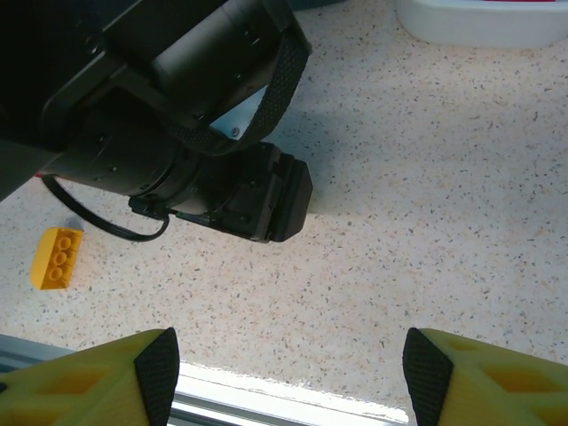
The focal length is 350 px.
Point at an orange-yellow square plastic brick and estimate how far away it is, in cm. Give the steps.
Pixel: (58, 246)
Edges: (46, 288), (63, 228)
Size in the image = √((63 - 46)² + (288 - 228)²) = 62 px
Physical size ≈ 6.2 cm
Distance from the camera = focal length · physical size / size in the image = 350 · 6.2 / 62 = 35.0 cm
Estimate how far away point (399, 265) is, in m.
0.283
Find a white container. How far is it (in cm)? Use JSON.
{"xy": [464, 22], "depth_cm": 25.4}
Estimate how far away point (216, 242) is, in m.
0.328
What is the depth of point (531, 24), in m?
0.241
